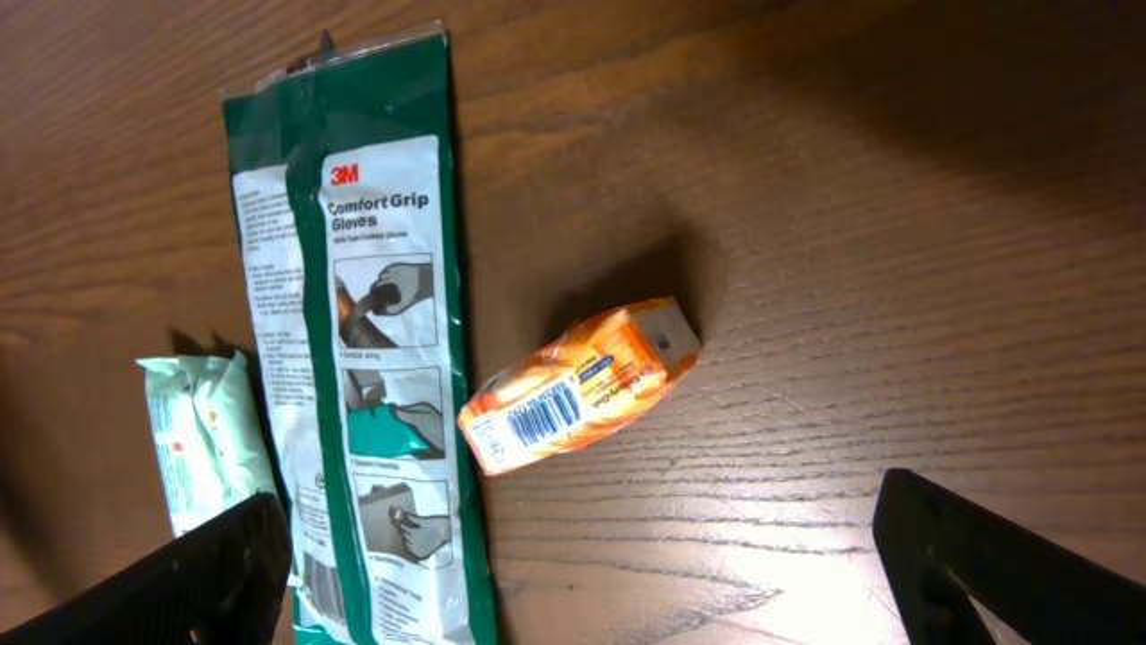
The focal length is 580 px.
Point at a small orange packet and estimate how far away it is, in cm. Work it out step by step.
Pixel: (579, 384)
Edge pixels: (553, 340), (608, 435)
Apparent size = sqrt((608 - 553)^2 + (435 - 340)^2) = 110 px
True size: about 3.3 cm
Depth = focal length * true size / apparent size = 580 * 3.3 / 110 = 17.4 cm
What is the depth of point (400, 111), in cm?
24.1
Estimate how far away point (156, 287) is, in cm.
33.6
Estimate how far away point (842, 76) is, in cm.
18.0
